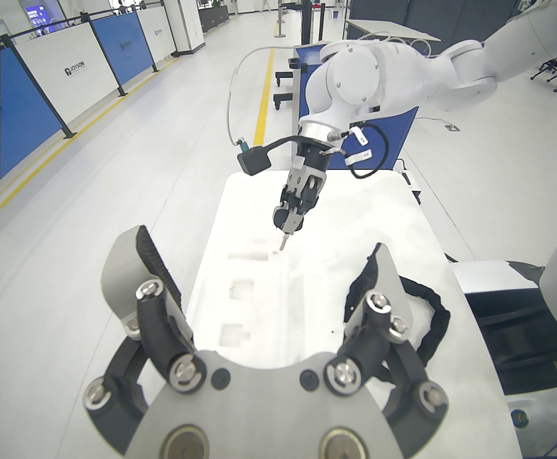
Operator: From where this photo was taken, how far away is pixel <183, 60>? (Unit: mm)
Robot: 4749 millimetres
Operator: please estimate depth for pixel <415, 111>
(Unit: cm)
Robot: 103 centimetres
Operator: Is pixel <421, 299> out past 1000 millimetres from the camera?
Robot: no
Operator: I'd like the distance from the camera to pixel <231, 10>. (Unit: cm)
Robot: 594 centimetres
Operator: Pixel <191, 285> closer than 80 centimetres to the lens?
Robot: no
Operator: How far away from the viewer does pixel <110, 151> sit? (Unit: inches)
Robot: 86 inches
